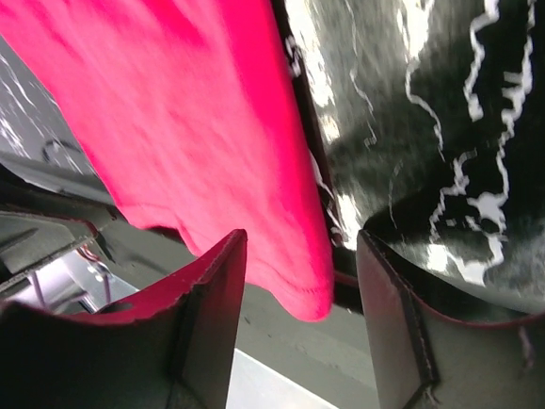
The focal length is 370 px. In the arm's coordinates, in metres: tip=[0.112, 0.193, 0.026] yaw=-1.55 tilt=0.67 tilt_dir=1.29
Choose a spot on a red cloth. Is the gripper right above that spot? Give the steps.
Red cloth: at (157, 55)
Spot straight below the gripper: (310, 228)
Gap right in the picture ≈ -0.077 m
Gap up in the picture ≈ 0.057 m
Picture right, in the arm's axes = (cos(yaw), sin(yaw)) = (cos(-1.55), sin(-1.55)) = (0.021, -1.000)
Picture up, in the arm's axes = (-sin(yaw), cos(yaw)) = (1.000, 0.021)
Move = gap right × picture right + gap up × picture up = -0.077 × (0.021, -1.000) + 0.057 × (1.000, 0.021) = (0.055, 0.078) m
New position = tip + move = (0.112, 0.193) + (0.055, 0.078) = (0.167, 0.271) m
Length of the move = √(0.055² + 0.078²) = 0.095 m
Lined up (within 0.02 m)? 0.095 ≥ 0.02, so no
